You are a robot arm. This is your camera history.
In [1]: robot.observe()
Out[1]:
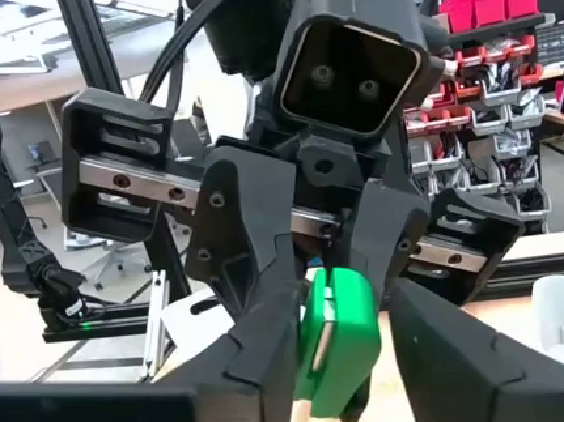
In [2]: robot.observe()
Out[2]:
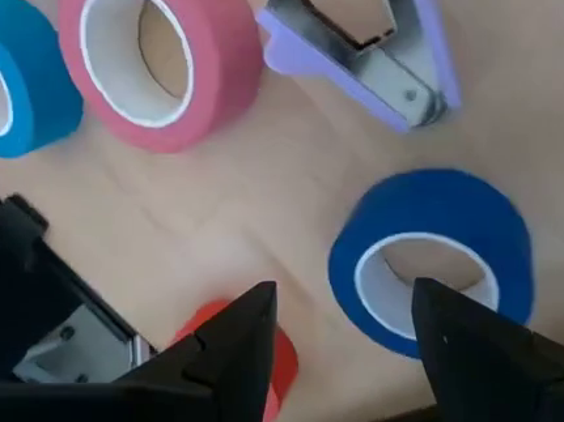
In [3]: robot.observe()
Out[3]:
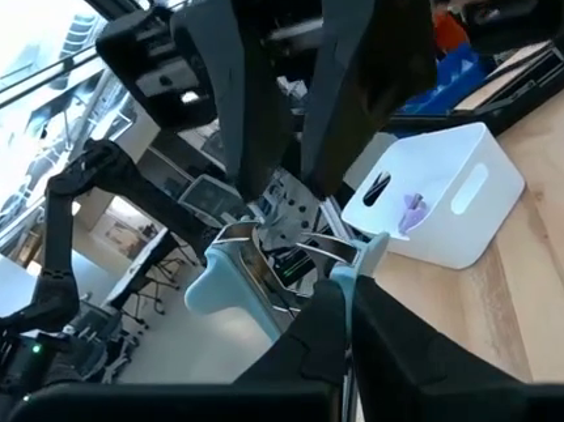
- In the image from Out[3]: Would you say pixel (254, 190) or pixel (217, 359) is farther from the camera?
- pixel (217, 359)
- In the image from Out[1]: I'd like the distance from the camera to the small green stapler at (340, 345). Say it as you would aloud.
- one hundred millimetres
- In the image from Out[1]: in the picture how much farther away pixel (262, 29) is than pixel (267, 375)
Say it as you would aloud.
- one hundred forty-five millimetres
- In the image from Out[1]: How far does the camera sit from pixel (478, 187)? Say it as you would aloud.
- two thousand thirty-five millimetres
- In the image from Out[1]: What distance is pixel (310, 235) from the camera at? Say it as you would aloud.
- one hundred seventy-five millimetres
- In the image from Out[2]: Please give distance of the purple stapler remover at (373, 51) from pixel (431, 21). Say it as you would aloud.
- fifteen millimetres
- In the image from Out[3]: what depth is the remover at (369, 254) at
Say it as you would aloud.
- one hundred thirteen millimetres
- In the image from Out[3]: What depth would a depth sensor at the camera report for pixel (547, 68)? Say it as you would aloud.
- five hundred two millimetres
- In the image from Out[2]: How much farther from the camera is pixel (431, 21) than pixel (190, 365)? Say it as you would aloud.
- thirty-eight millimetres
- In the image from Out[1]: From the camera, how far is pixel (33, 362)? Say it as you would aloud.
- two thousand four hundred seventy-five millimetres
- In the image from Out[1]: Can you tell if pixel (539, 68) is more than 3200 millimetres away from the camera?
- no
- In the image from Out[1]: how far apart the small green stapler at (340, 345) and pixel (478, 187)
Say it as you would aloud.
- two thousand one hundred fifty-nine millimetres
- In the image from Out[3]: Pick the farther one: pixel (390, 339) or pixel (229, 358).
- pixel (229, 358)
